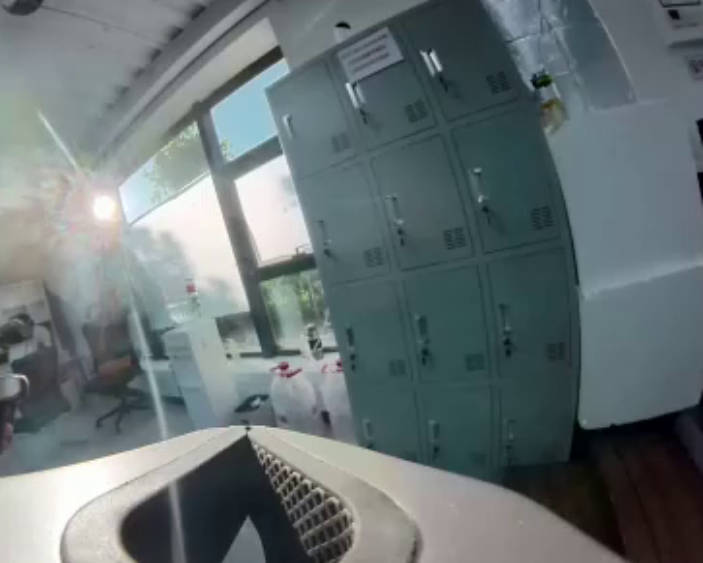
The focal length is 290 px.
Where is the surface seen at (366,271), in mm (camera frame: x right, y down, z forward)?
(60, -37, 1153)

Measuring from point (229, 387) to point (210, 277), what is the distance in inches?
39.63

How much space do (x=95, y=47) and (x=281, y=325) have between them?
98.22 inches

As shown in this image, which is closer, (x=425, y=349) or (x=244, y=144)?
(x=425, y=349)

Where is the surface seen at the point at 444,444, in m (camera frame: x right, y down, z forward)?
(0.422, 0.674, 1.188)

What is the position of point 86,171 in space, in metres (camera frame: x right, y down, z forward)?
(-2.630, -1.194, 2.081)

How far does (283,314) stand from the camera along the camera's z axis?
7.153ft

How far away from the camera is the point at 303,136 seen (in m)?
1.108

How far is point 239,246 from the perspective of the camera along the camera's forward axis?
2.110 meters

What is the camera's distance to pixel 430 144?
3.251ft

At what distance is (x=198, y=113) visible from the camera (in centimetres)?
200.4

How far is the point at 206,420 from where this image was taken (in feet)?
5.616

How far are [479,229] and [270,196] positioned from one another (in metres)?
1.497

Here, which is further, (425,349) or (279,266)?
(279,266)

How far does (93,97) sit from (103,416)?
2.981 m

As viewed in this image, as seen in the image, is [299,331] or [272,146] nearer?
[272,146]

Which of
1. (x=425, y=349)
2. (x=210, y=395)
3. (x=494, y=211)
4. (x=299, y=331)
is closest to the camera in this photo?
(x=494, y=211)

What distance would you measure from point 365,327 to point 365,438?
0.545 m

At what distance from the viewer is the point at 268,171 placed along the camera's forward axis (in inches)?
78.25

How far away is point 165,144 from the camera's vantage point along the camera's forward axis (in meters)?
2.208

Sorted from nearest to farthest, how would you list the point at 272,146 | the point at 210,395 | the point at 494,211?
the point at 494,211 < the point at 210,395 < the point at 272,146

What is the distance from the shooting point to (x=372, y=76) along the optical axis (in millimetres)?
985

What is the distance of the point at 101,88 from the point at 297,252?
6.970 ft
